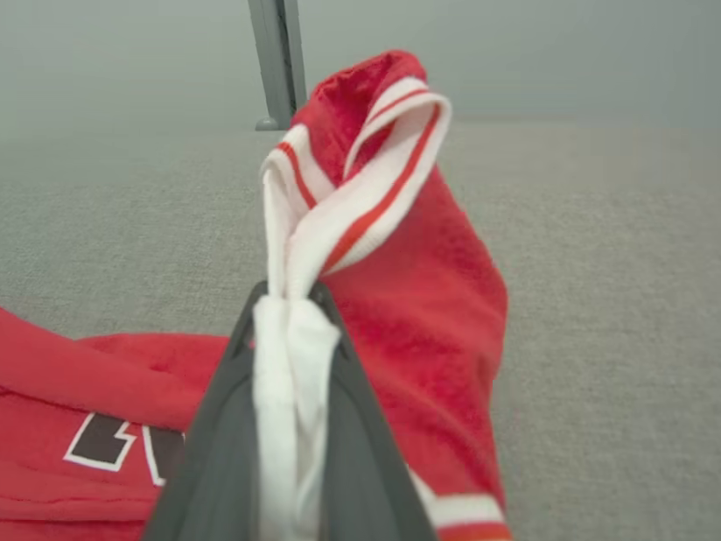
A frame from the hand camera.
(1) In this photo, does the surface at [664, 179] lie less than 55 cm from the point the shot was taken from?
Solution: Yes.
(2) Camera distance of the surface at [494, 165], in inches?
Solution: About 12.6 in.
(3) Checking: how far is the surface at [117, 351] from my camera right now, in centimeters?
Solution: About 18.4 cm.
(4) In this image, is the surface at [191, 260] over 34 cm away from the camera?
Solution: No.
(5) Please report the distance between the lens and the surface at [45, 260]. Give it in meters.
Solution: About 0.245 m.
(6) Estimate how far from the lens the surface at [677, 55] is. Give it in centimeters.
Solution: About 57.4 cm.
